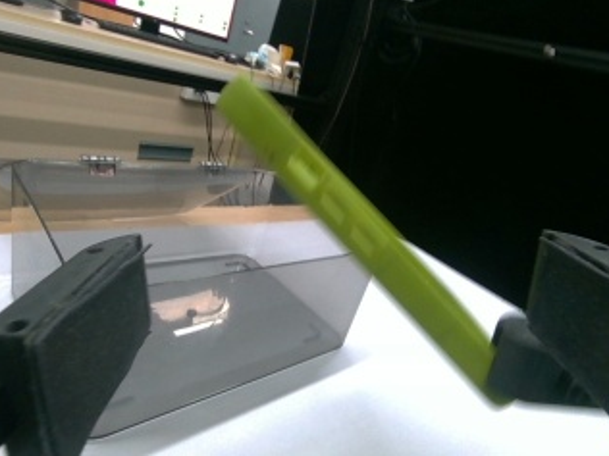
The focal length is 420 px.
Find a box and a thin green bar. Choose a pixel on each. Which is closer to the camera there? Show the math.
Box: at (257, 281), depth ~ 24.0 cm
Thin green bar: at (313, 179), depth ~ 12.5 cm
Compare the depths: 12.5 < 24.0
Closer to the camera: thin green bar
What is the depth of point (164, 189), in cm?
36.9
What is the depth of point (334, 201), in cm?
12.6
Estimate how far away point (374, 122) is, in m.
1.583
